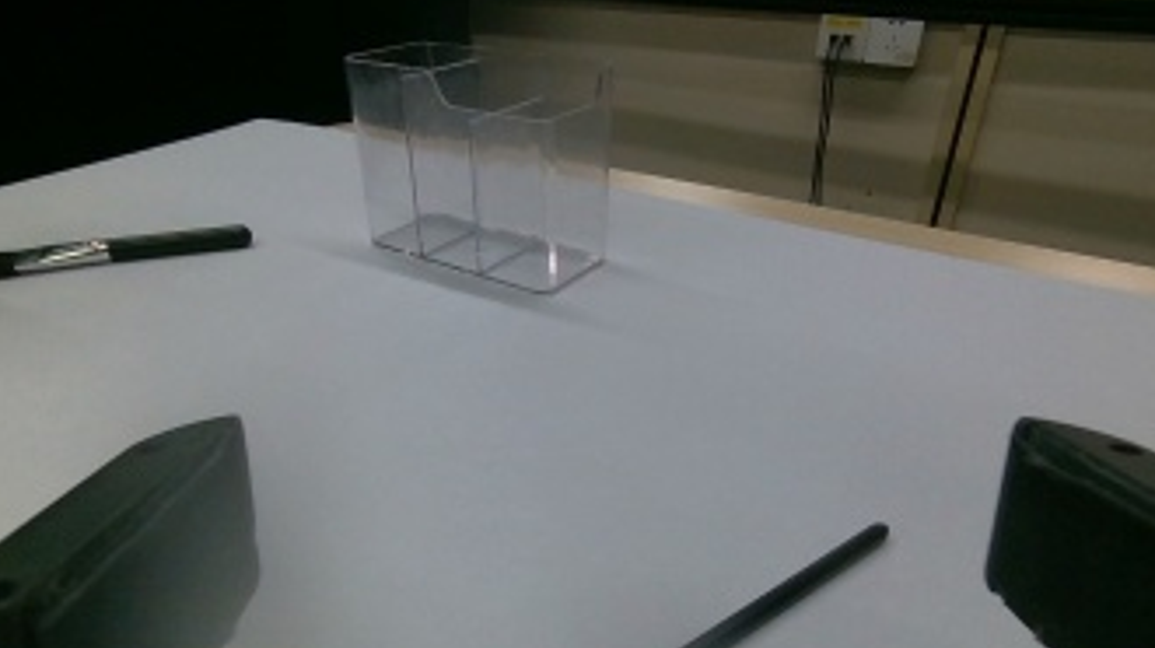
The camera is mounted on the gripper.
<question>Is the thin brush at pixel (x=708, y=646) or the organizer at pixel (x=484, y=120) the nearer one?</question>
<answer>the thin brush</answer>
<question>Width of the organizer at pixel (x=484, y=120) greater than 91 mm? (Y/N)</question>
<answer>Y</answer>
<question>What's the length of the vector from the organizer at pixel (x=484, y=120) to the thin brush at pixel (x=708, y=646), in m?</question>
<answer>0.25 m</answer>
